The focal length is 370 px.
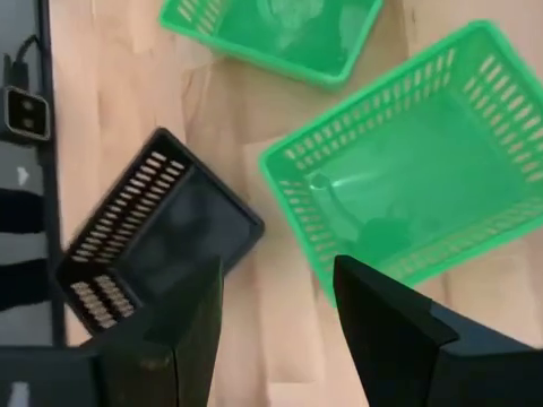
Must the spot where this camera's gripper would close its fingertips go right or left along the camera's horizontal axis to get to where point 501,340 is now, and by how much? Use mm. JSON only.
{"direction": "right", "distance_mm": 34}

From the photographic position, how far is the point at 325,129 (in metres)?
0.240

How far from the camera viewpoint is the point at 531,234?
0.803 ft

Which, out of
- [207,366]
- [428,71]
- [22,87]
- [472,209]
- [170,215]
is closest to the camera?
[207,366]

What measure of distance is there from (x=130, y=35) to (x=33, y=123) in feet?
0.417

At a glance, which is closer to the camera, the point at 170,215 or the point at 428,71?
the point at 428,71

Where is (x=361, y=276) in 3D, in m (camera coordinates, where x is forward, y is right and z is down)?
(0.091, 0.022, 0.018)

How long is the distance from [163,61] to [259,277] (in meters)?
0.215

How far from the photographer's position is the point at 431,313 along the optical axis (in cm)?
7.1

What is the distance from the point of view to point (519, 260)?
24.5 centimetres

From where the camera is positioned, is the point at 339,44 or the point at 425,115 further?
the point at 339,44

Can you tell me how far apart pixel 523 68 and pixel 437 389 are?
8.01 inches

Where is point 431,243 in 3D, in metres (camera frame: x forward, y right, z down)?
(0.257, 0.109, 0.027)

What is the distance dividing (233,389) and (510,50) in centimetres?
29.2

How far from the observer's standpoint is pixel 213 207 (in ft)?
1.009

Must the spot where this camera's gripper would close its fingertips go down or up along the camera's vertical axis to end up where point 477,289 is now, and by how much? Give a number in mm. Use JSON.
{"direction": "down", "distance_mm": 38}

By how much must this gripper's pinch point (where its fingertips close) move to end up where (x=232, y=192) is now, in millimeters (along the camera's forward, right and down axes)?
(146, -31, -27)

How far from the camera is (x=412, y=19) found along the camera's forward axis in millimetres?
277

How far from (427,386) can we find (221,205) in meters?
0.253

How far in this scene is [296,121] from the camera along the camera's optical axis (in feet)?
0.965

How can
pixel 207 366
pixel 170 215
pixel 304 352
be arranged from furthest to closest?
pixel 170 215, pixel 304 352, pixel 207 366

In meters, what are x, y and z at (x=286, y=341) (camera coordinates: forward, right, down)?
(0.281, 0.011, 0.106)

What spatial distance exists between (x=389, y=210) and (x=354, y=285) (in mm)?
189

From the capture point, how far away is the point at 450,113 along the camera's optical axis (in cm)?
26.3

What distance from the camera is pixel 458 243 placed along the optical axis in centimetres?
22.6

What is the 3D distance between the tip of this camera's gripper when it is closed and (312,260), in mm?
118
